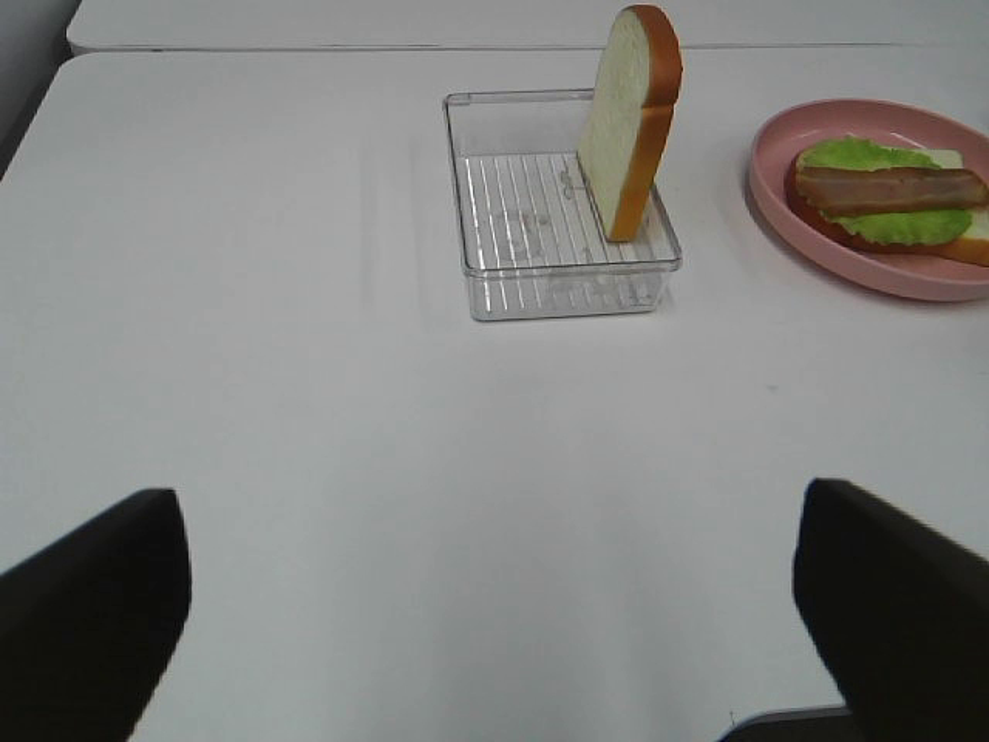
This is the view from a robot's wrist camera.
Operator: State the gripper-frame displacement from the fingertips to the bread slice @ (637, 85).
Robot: 9.4 cm to the right; 5.0 cm up; 38.5 cm forward
